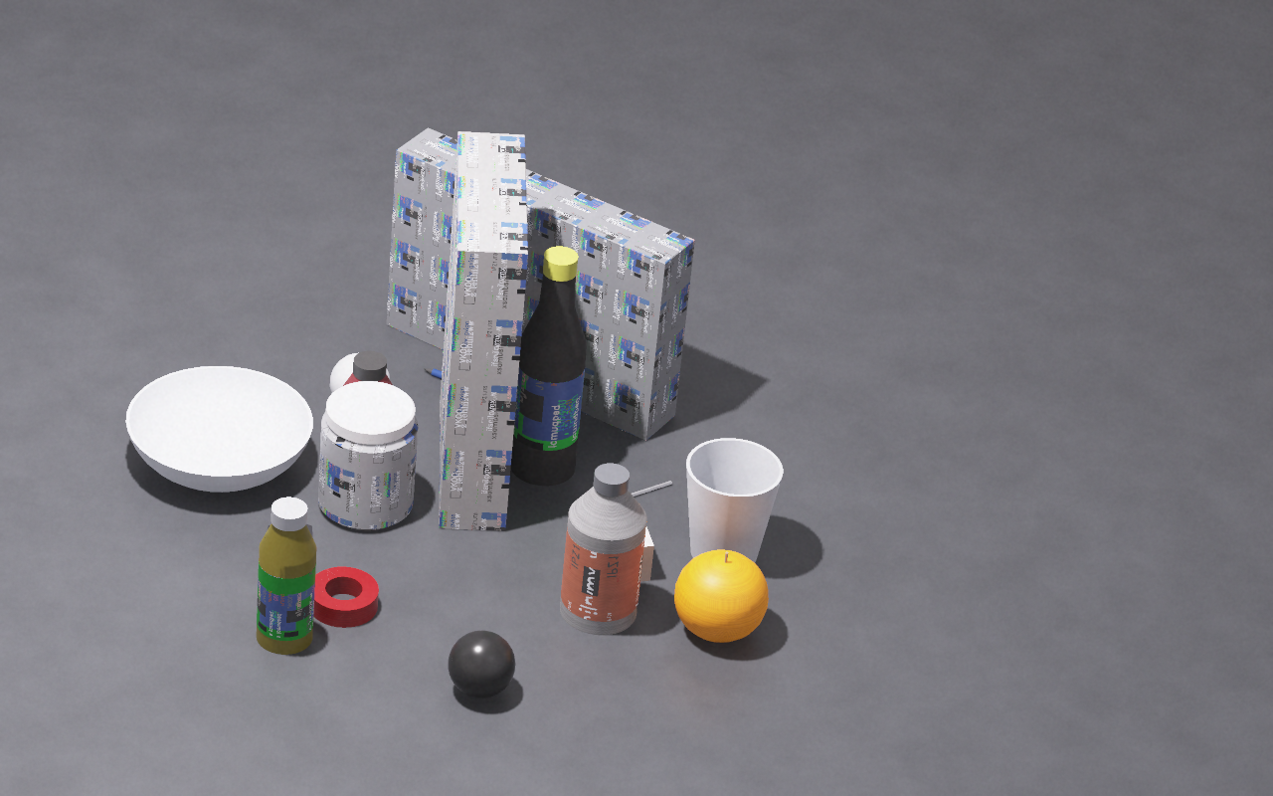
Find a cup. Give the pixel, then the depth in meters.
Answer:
(730, 496), 3.264 meters

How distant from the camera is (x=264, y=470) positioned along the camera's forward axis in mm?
3316

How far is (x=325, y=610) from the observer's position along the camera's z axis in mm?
3217

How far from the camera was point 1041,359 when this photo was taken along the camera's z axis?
3.644 m

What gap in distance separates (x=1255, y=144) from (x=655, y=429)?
0.876m

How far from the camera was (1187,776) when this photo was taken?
3.160 m

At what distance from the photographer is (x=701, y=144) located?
3.911 meters

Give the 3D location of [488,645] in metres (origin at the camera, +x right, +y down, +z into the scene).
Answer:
(-0.123, 0.206, 3.135)

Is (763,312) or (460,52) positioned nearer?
(763,312)

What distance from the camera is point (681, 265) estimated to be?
3.398 metres

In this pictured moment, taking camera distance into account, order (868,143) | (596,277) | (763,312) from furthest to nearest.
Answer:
(868,143), (763,312), (596,277)

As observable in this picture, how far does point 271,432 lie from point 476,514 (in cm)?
22.0

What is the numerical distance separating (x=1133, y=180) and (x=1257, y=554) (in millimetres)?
629

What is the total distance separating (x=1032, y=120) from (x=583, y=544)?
102.6cm

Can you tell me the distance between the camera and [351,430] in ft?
10.737

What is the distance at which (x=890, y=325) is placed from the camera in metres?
3.669

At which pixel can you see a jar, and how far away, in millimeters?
(368, 456), 3281 millimeters

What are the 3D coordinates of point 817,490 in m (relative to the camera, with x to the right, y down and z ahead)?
(0.165, 0.084, 3.442)

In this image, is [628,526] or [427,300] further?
[427,300]
